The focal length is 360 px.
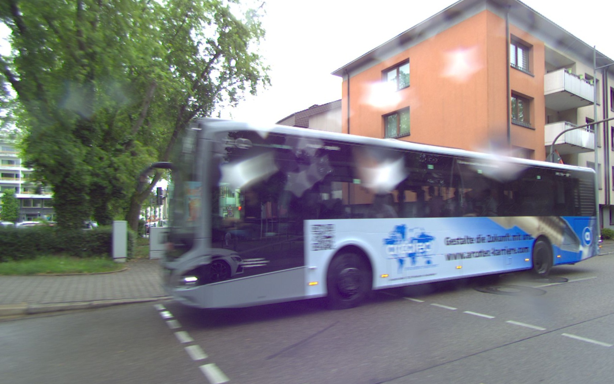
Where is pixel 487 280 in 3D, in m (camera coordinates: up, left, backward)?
(-1.96, -4.19, -8.16)

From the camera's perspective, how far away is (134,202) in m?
17.9

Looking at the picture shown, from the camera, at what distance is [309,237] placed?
227 inches

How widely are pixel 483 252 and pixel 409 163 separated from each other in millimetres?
2764

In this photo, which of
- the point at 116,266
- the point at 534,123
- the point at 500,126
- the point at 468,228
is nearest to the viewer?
the point at 468,228

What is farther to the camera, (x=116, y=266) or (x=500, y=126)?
(x=500, y=126)

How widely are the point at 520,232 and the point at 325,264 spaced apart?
5581 millimetres

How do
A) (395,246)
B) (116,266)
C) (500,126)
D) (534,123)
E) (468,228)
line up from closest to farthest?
(395,246)
(468,228)
(116,266)
(500,126)
(534,123)

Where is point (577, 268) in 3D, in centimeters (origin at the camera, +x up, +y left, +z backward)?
(-209, -772, -998)

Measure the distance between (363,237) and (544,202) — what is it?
7.65 metres

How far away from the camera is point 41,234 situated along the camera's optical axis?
38.5 feet

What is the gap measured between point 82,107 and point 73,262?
5367 millimetres

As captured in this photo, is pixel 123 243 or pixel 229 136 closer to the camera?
pixel 229 136

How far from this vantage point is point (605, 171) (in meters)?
24.9

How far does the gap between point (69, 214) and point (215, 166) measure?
907 centimetres

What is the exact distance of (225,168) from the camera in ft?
16.8

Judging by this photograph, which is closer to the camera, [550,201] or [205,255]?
[205,255]

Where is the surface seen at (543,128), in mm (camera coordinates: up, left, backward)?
(3433, -13259, -19939)

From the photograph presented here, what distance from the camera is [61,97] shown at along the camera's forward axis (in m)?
11.0

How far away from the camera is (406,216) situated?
680 centimetres

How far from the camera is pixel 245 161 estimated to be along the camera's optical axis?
510 centimetres

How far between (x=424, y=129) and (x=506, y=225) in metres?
12.4

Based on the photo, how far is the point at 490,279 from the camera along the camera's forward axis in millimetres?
8245
